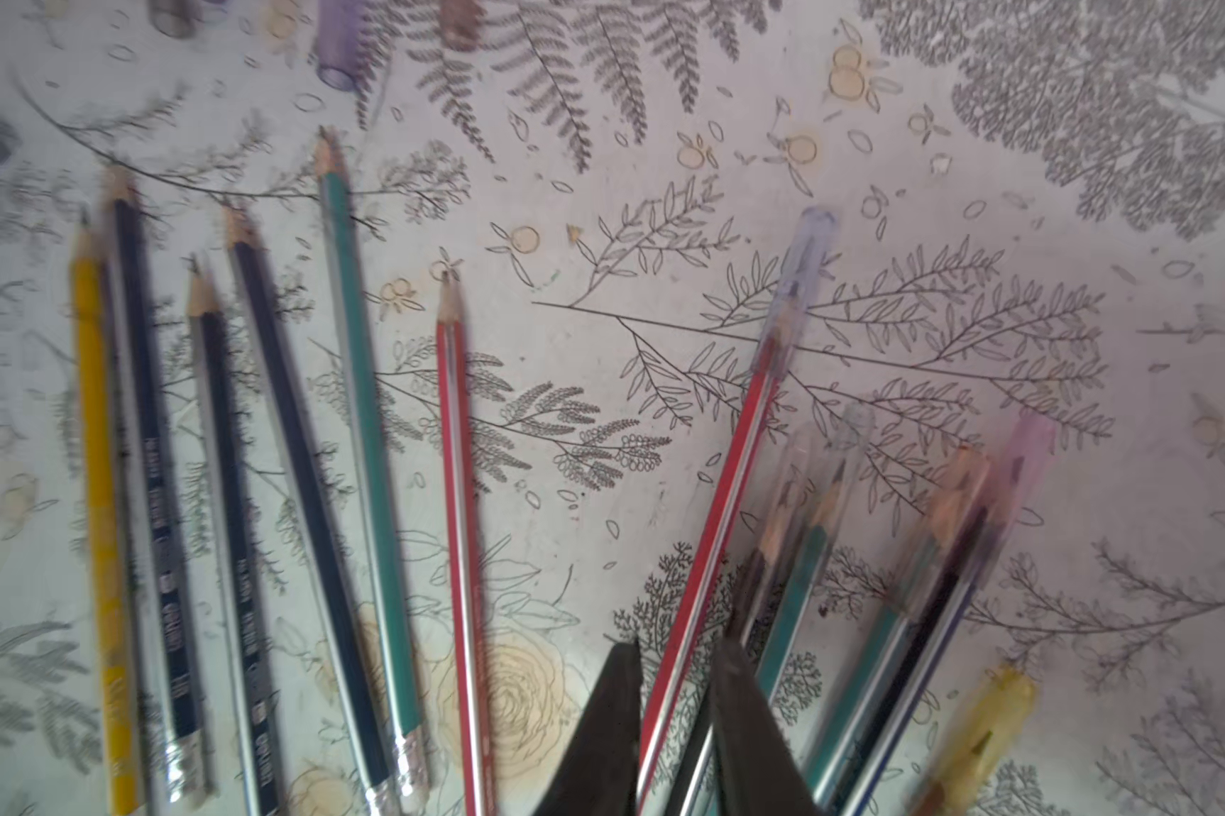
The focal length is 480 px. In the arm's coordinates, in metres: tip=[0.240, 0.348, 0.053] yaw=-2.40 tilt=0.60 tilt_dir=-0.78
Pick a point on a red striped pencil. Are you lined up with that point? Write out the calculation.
Red striped pencil: at (731, 457)
Going straight down, the gripper lands at: (681, 618)
Gap right in the image ≈ 0.014 m
Gap up in the image ≈ 0.042 m
Image right, in the arm's axes = (cos(yaw), sin(yaw)) = (cos(-2.40), sin(-2.40)) = (-0.737, -0.675)
Image up, in the arm's axes = (-sin(yaw), cos(yaw)) = (0.675, -0.737)
Move = gap right × image right + gap up × image up = 0.014 × (-0.737, -0.675) + 0.042 × (0.675, -0.737) = (0.018, -0.040) m
Goal = tip + move = (0.240, 0.348) + (0.018, -0.040) = (0.258, 0.308) m
Length of the move = √(0.018² + (-0.040)²) = 0.044 m
Lined up (within 0.02 m)? 0.044 ≥ 0.02, so no
